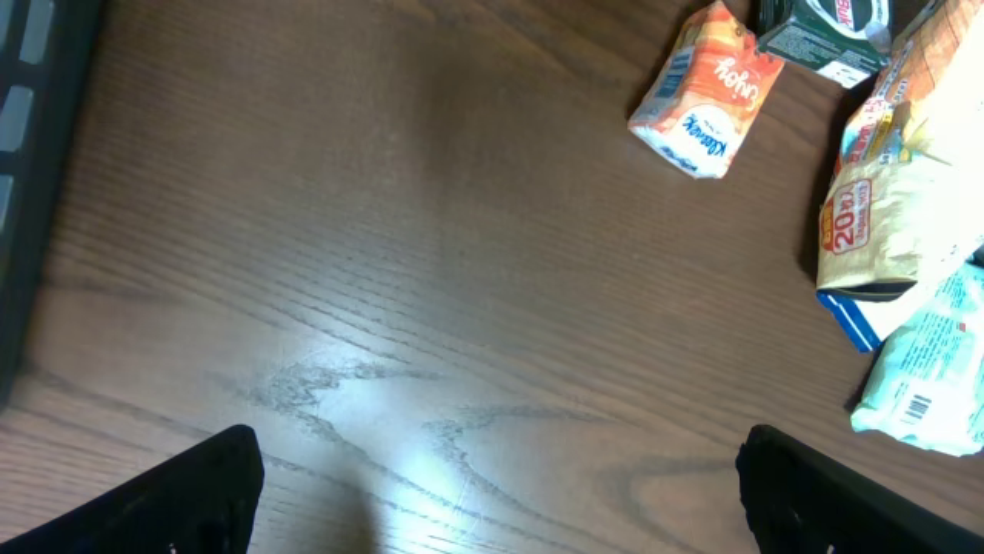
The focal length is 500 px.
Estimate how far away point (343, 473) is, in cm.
29.0
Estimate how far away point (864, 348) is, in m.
0.307
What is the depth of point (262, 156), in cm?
25.7
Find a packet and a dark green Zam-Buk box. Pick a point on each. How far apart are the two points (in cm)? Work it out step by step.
Packet: at (695, 114), depth ≈ 24.4 cm
Dark green Zam-Buk box: at (827, 36), depth ≈ 23.8 cm
Gap in the image plane ≈ 7.1 cm
Depth gap = 24.4 − 23.8 = 0.6 cm
Distance = √(gap in the image plane² + depth gap²) = √(7.1² + 0.6²) = 7.1 cm
